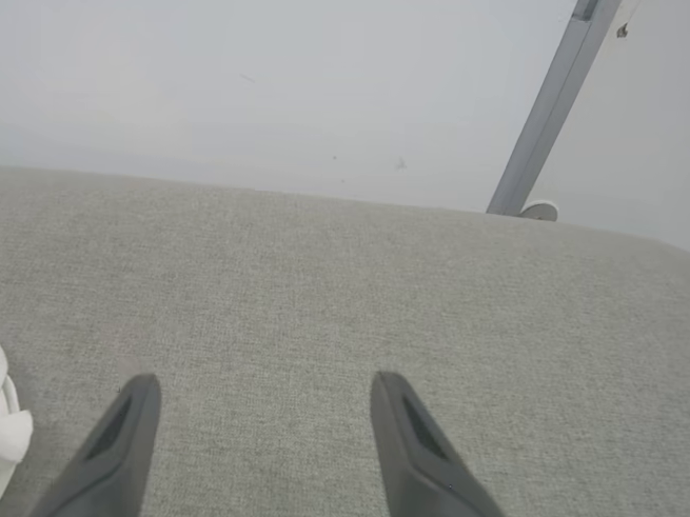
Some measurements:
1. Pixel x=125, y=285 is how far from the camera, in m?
0.247m
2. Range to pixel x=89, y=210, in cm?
29.8cm
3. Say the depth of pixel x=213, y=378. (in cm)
21.5cm
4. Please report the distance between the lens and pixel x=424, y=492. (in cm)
7.9cm
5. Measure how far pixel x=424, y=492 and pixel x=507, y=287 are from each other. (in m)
0.253m
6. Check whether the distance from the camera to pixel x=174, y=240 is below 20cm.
no
